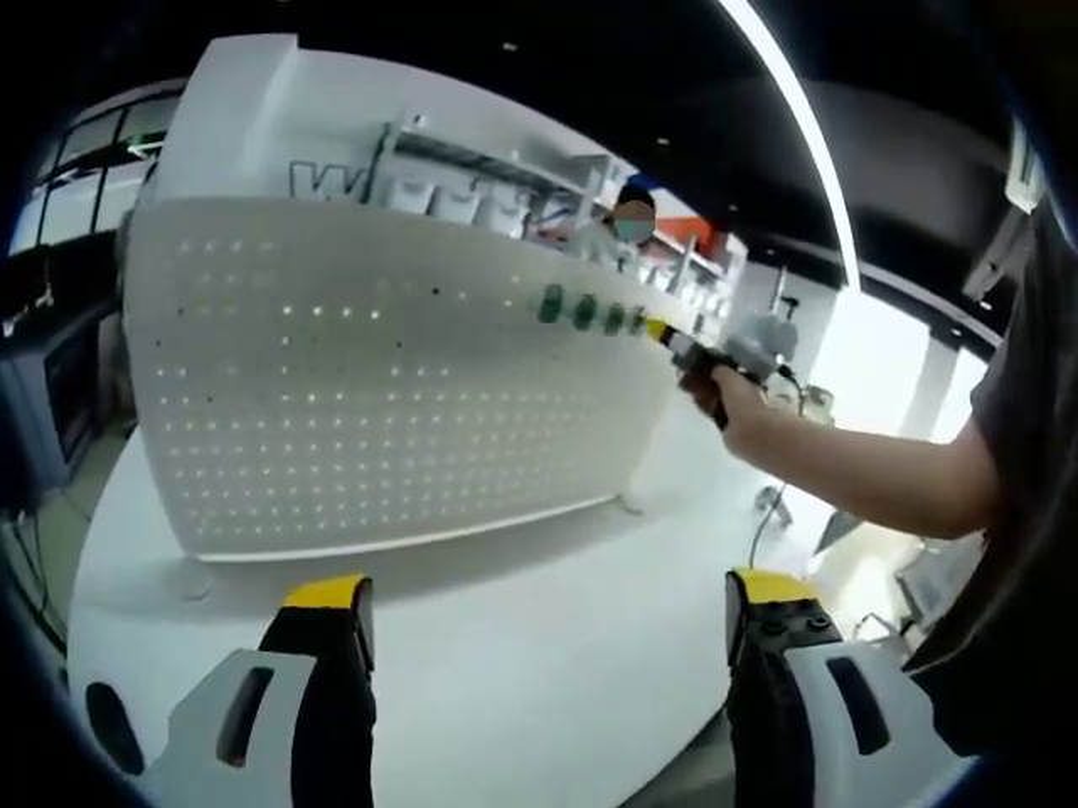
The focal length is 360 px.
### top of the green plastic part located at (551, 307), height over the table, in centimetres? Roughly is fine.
33 centimeters.

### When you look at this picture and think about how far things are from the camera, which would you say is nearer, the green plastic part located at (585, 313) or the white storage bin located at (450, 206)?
The green plastic part.

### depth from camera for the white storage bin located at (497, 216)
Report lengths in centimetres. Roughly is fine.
204 centimeters.

